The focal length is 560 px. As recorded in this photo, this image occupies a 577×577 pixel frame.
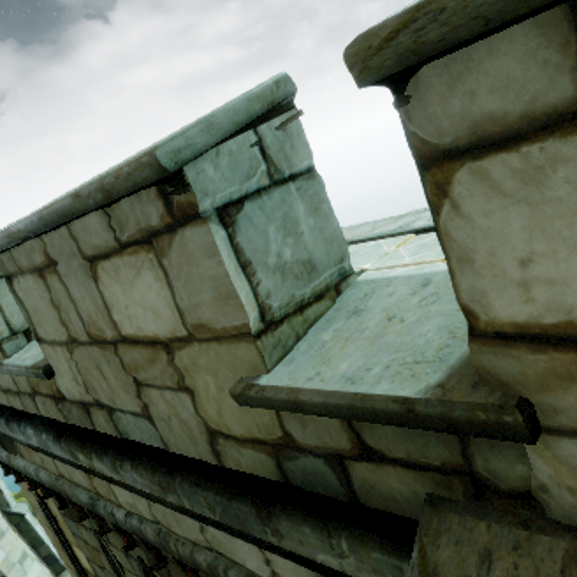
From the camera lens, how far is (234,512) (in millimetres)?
2116

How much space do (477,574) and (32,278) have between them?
2544 millimetres

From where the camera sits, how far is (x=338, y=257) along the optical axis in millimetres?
2094

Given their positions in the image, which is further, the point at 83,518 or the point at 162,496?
the point at 83,518

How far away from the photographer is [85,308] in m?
2.66

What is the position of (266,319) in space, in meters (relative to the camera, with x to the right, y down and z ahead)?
(-0.07, 0.10, 1.88)

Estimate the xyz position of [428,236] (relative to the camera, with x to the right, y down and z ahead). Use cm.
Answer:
(128, -47, 507)

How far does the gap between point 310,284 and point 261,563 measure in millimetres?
1380

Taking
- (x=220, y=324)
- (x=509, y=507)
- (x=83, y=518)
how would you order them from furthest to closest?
(x=83, y=518), (x=220, y=324), (x=509, y=507)

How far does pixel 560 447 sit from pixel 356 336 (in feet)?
2.39

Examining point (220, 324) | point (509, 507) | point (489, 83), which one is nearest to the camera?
point (489, 83)

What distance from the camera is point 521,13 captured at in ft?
2.74

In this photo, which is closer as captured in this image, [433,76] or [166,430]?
[433,76]

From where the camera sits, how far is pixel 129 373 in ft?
8.60

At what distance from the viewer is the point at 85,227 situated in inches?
89.6

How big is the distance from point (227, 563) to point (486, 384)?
210 centimetres

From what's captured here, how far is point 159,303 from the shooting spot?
6.97 ft

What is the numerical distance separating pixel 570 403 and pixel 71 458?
3.14m

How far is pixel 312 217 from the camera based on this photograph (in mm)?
2031

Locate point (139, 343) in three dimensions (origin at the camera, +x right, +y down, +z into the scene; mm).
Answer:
(-630, 236, 2427)

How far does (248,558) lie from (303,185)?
1726 mm

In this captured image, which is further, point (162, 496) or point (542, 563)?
point (162, 496)

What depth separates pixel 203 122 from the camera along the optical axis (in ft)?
5.74
